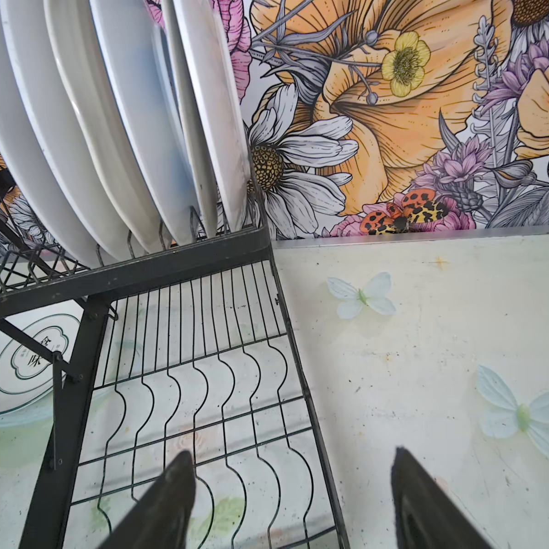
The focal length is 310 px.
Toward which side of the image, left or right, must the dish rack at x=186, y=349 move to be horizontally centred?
Right
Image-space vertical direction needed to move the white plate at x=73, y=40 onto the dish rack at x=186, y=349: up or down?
Down
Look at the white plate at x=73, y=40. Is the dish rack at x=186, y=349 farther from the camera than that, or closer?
Farther
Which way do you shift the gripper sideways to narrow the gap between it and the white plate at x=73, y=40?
Left
